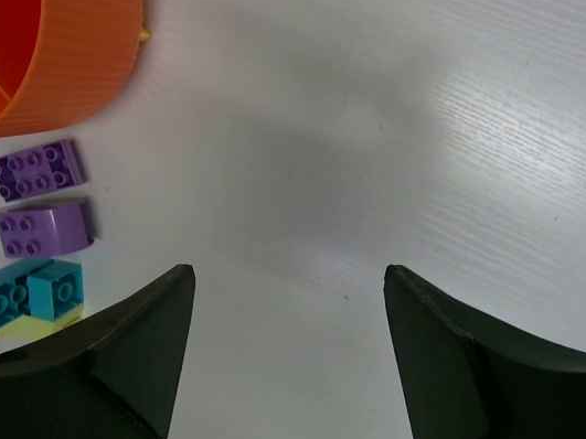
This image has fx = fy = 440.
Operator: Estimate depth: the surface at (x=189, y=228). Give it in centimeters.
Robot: Seen from the camera, the surface at (x=189, y=228) lies at a depth of 29.1 centimeters.
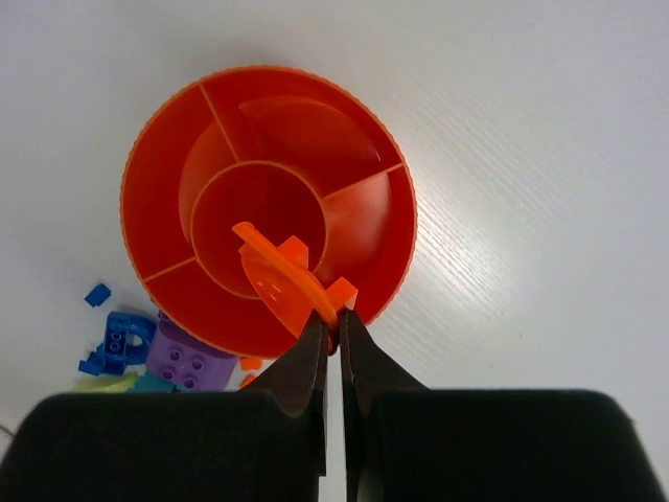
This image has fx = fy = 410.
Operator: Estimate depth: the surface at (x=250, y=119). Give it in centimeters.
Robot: Seen from the camera, the surface at (x=250, y=119) lies at a depth of 23.2 centimeters.
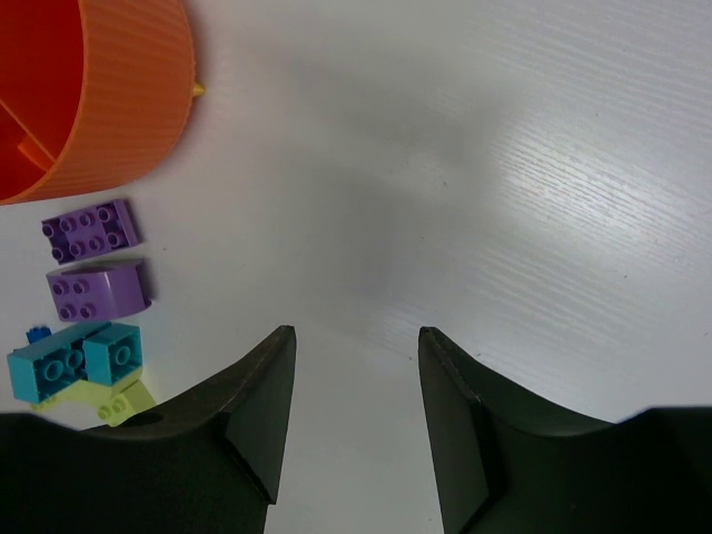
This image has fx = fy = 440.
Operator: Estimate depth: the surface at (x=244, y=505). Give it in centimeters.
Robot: Seen from the camera, the surface at (x=244, y=505) lies at a depth of 8.2 centimeters.
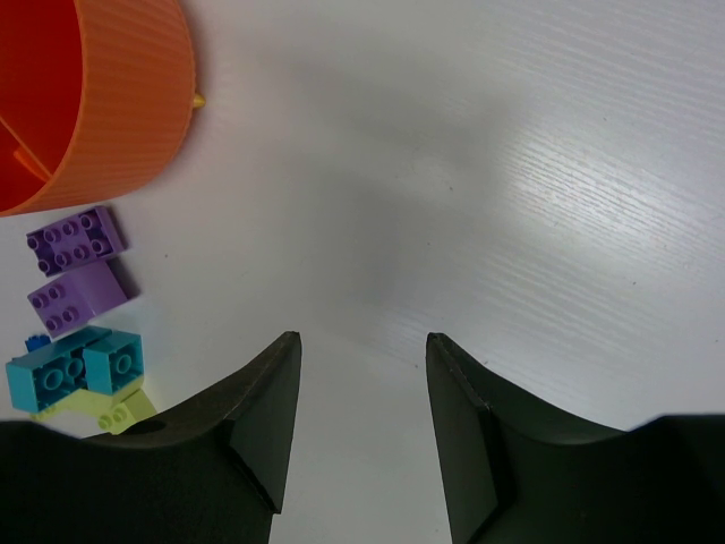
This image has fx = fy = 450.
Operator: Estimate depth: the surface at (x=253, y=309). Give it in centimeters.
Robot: Seen from the camera, the surface at (x=253, y=309) lies at a depth of 28.7 centimeters.
